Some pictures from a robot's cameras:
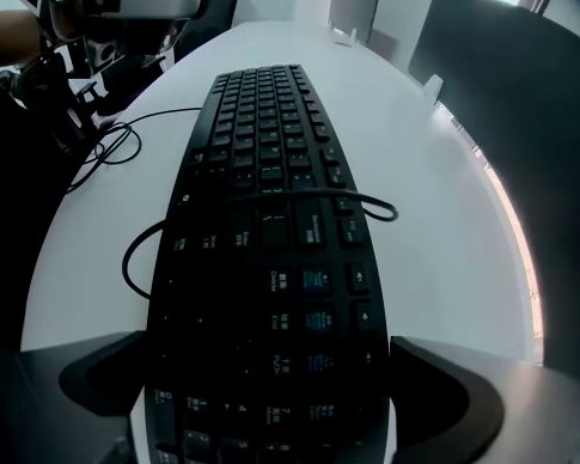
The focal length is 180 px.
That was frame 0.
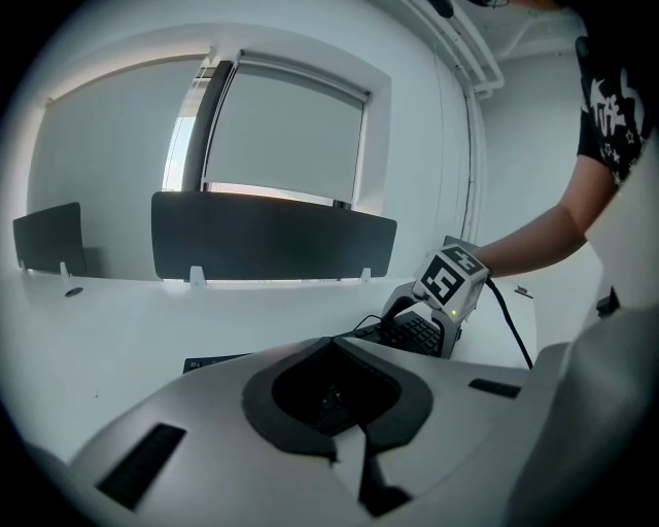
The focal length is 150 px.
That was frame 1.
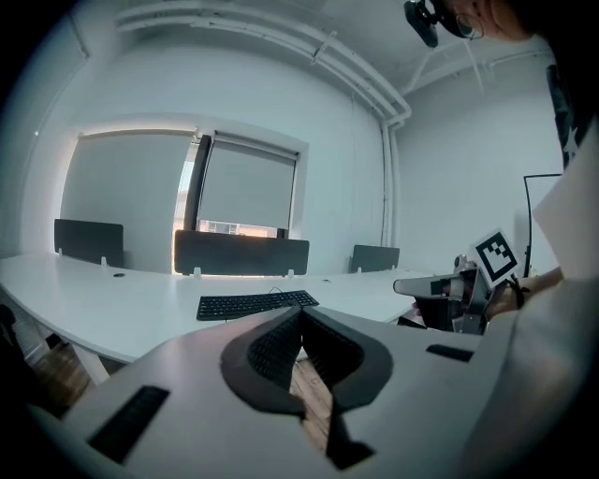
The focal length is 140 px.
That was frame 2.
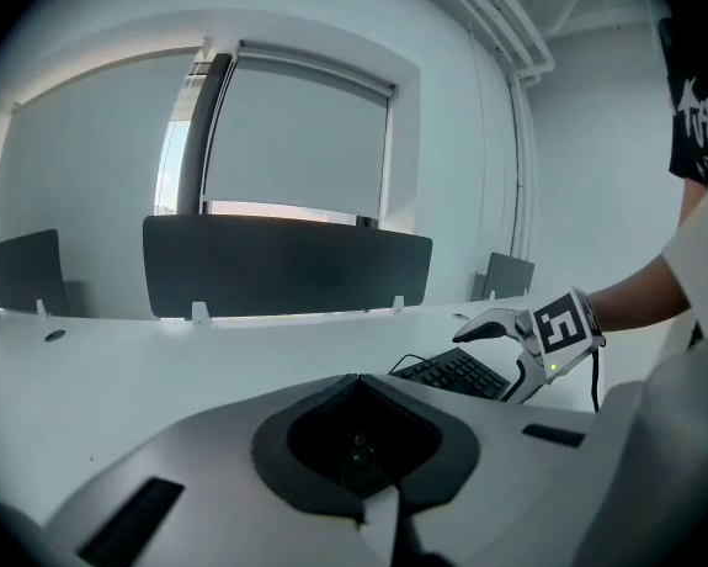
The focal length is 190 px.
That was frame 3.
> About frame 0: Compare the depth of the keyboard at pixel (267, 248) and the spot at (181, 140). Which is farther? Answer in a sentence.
Between the spot at (181, 140) and the keyboard at pixel (267, 248), the one that lies farther from the camera is the spot at (181, 140).
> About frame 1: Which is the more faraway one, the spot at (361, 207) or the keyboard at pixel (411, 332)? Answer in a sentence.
Checking the spot at (361, 207) against the keyboard at pixel (411, 332), the farther from the camera turns out to be the spot at (361, 207).
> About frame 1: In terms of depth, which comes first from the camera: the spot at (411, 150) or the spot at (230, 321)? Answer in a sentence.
Between the spot at (411, 150) and the spot at (230, 321), the one closer to the camera is the spot at (230, 321).
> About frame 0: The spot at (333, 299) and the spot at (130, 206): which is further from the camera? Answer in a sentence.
Of the two, the spot at (333, 299) and the spot at (130, 206), the farther is the spot at (130, 206).
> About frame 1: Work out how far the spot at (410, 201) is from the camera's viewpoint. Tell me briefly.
The depth of the spot at (410, 201) is 69.4 centimeters.
